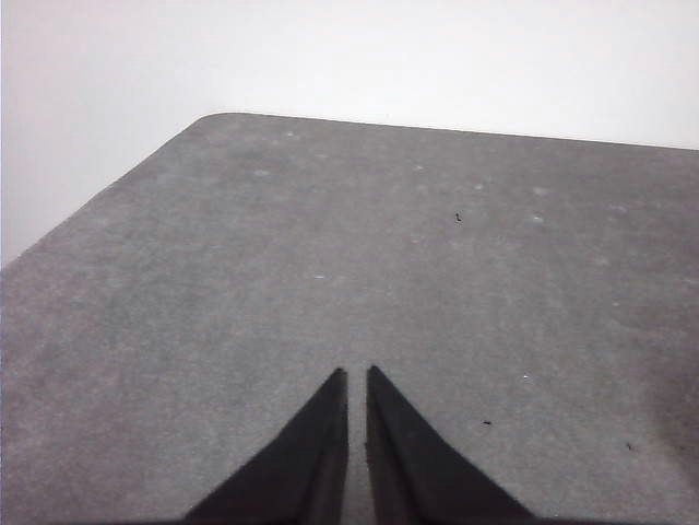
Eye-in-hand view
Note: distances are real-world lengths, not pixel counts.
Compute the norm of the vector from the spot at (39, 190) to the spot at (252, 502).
88.4 cm
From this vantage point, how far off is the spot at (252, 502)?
7.0 cm
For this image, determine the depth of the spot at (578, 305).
36.0 cm
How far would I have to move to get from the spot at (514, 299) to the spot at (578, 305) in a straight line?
4.5 cm
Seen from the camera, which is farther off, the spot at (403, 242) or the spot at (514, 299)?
The spot at (403, 242)
